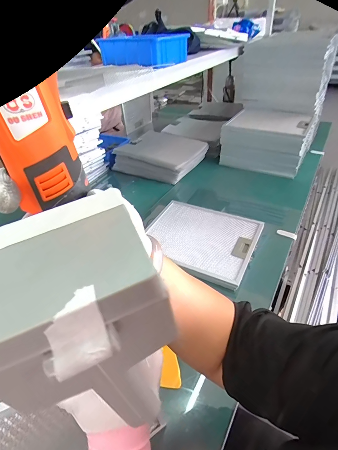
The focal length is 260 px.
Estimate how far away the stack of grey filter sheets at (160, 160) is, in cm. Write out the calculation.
Edges: (117, 147), (197, 165)
Physical span: about 38.3 cm
Span in pixels = sqrt((197 - 117)^2 + (165 - 147)^2) = 82 px
Distance from the camera = focal length * physical span / span in pixels = 260 * 38.3 / 82 = 121.4 cm
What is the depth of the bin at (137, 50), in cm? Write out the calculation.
Edges: (100, 52), (187, 50)
Physical span: about 26.9 cm
Span in pixels = sqrt((187 - 100)^2 + (52 - 50)^2) = 87 px
Distance from the camera = focal length * physical span / span in pixels = 260 * 26.9 / 87 = 80.4 cm
